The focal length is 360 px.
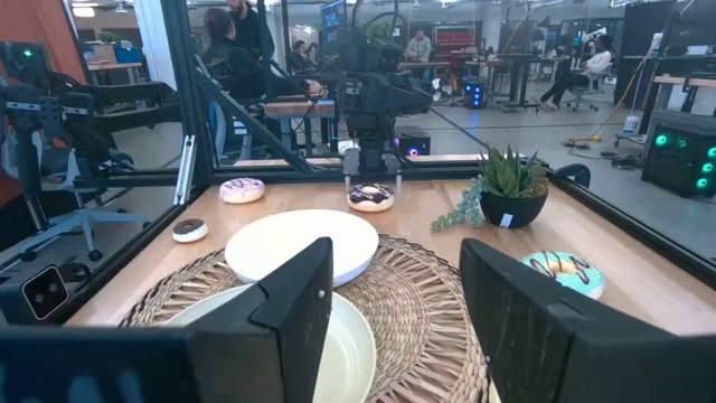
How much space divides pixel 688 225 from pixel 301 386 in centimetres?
309.1

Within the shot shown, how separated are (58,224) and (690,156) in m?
4.474

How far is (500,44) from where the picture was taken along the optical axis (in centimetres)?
361.1

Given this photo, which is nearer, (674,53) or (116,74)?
(674,53)

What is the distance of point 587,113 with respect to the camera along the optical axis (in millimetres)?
4067

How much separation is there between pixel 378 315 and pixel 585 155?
3.835 m

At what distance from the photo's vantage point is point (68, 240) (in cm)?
233.2

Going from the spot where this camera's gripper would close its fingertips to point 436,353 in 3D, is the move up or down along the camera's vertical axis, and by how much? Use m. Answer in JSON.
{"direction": "down", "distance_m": 0.117}

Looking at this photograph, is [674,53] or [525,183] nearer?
[525,183]

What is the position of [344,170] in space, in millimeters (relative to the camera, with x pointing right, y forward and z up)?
(-31, 768, 64)

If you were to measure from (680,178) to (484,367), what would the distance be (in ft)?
11.337

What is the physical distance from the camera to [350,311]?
1.108ft

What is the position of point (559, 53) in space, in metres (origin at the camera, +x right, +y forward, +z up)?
(2.110, 3.778, 1.552)

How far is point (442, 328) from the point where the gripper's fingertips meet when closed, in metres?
0.276

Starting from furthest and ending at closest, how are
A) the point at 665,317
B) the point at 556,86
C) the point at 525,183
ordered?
the point at 556,86
the point at 525,183
the point at 665,317

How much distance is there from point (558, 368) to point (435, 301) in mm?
344

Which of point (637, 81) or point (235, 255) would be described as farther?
point (637, 81)

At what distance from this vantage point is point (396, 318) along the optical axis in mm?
369

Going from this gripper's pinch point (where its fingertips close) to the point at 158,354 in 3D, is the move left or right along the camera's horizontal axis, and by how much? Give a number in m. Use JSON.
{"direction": "left", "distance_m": 0.030}

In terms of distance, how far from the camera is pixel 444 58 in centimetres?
354.9

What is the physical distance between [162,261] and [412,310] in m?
0.340

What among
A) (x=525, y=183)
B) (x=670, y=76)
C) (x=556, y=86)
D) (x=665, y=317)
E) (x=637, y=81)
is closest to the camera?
(x=665, y=317)

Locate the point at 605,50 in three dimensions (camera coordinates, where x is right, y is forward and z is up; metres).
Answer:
(2.506, 3.646, 1.523)

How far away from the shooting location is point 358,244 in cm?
48.0

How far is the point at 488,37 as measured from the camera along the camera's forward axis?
3.551m

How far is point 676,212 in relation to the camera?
98.49 inches

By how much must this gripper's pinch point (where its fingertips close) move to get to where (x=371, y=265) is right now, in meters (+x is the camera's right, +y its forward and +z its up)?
(0.006, 0.353, -0.064)
